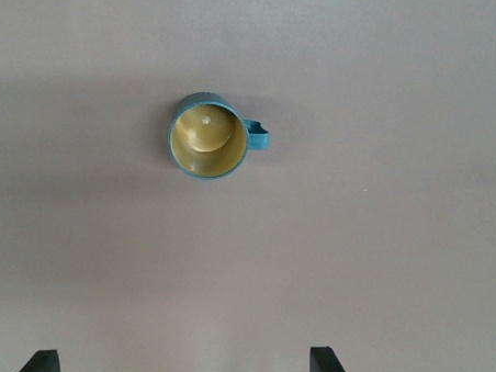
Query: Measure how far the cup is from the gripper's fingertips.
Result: 39.0 cm
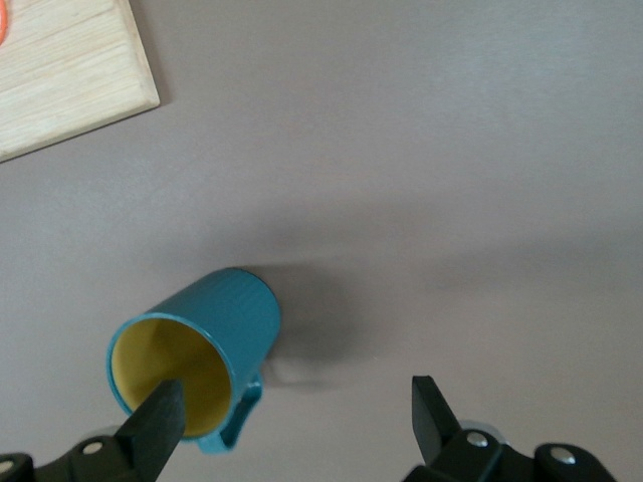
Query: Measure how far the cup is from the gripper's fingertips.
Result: 6.2 cm
